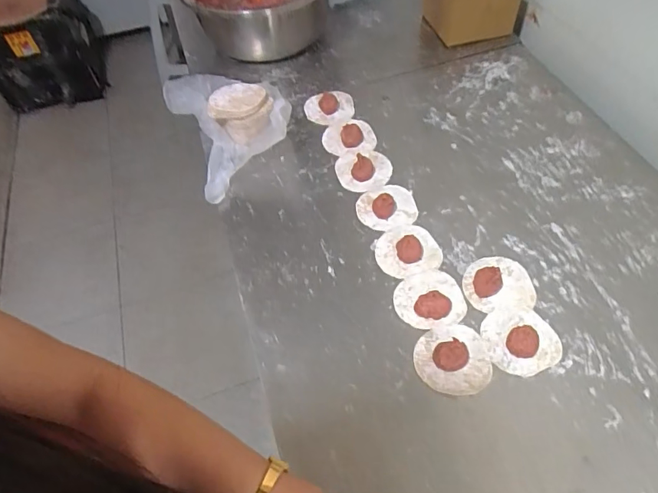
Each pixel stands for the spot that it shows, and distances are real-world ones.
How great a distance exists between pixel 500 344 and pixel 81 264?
68.59 inches

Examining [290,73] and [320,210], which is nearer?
[320,210]

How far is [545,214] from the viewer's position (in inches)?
25.16

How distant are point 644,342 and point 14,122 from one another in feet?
8.071

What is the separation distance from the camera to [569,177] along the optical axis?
671 millimetres

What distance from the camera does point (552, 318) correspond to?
548 millimetres

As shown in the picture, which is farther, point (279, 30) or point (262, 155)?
point (279, 30)

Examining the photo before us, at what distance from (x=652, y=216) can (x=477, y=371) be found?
13.38 inches

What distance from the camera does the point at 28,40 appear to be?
195.4 cm

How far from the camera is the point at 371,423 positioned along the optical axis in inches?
19.45

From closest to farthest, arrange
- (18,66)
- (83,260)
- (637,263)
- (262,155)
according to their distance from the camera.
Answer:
(637,263) → (262,155) → (83,260) → (18,66)

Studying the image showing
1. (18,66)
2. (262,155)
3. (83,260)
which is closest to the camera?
(262,155)

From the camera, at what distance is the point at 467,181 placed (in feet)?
2.255

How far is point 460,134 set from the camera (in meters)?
0.749

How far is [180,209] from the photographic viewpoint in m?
1.966

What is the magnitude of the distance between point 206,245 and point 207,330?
13.89 inches

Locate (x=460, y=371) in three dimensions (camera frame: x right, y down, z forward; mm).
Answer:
(145, 138, 519)

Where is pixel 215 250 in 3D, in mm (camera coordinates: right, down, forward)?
(-423, 14, 1758)

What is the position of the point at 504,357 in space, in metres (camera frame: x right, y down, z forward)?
(0.195, 0.123, 0.524)

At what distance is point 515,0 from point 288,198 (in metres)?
0.565

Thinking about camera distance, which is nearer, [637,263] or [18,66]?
[637,263]

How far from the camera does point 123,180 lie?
6.754 ft

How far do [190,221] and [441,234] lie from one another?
1459 millimetres
